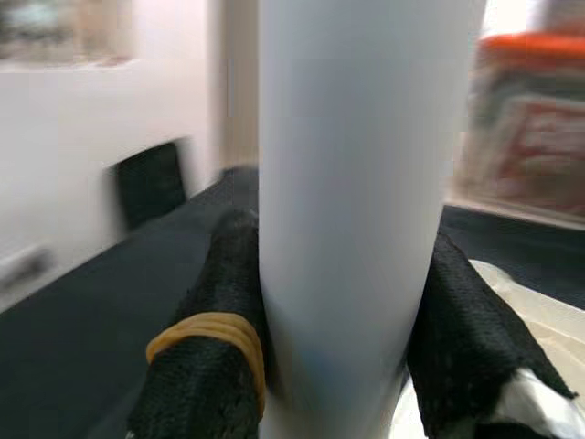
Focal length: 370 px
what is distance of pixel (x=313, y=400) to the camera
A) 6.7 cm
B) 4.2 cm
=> A
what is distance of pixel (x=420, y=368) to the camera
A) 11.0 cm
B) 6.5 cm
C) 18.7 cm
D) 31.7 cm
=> B
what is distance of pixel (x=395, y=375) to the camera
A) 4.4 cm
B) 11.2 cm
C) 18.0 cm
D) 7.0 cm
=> D
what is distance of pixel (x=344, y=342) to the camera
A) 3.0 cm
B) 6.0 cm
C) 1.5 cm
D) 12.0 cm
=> B
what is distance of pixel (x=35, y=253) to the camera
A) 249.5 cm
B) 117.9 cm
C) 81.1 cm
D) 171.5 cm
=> C
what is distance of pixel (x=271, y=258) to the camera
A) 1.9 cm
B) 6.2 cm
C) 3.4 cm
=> B
